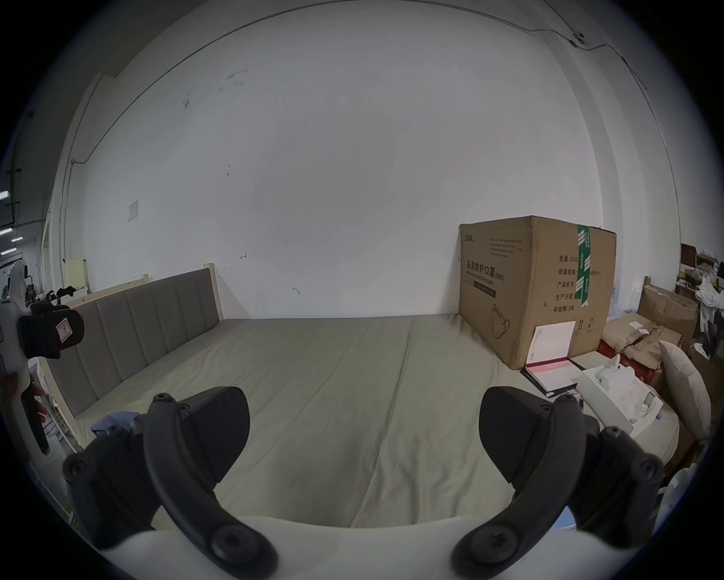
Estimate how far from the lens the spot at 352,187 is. 103.5 cm
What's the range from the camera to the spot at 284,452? 34.9 cm
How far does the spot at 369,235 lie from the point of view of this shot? 109.1 cm
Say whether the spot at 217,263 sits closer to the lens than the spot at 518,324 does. no
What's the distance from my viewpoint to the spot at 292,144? 98.5 cm
